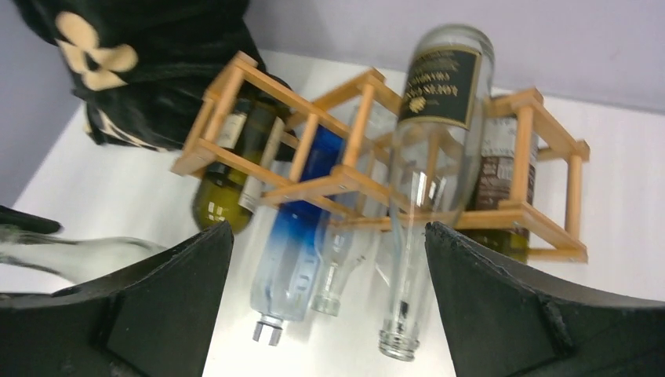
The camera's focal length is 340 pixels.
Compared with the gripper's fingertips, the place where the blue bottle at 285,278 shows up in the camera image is lower.
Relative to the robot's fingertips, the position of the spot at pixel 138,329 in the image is lower.
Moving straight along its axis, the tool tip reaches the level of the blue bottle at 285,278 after 11.5 cm.
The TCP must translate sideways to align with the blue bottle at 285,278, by 6.0 cm left.
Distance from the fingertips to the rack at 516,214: 19.6 cm.
